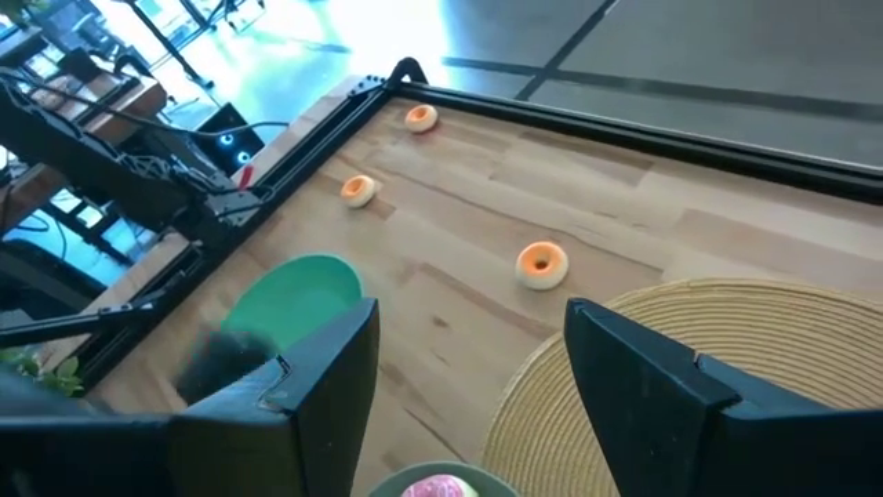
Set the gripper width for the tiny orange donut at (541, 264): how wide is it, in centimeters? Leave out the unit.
4.7
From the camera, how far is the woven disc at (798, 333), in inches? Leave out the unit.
12.6
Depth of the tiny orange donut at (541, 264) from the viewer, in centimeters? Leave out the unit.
43.3
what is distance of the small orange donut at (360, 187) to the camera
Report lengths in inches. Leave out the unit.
23.9
